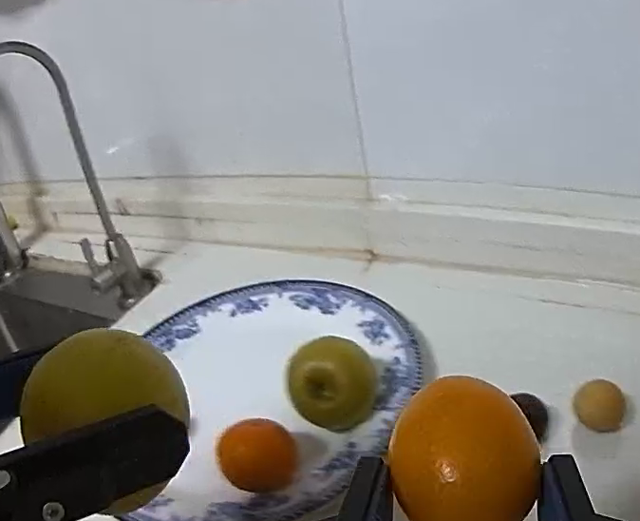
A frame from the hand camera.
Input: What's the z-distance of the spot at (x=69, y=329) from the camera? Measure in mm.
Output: I'd estimate 526mm.
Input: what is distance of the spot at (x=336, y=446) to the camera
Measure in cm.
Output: Looks like 29.4cm.
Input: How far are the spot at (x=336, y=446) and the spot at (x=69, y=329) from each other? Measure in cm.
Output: approx 34.3cm
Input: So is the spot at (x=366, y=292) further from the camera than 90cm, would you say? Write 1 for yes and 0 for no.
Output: 0
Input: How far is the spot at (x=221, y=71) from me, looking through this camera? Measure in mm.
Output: The depth is 477mm.
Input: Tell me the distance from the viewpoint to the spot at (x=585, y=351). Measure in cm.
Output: Around 32.1cm.
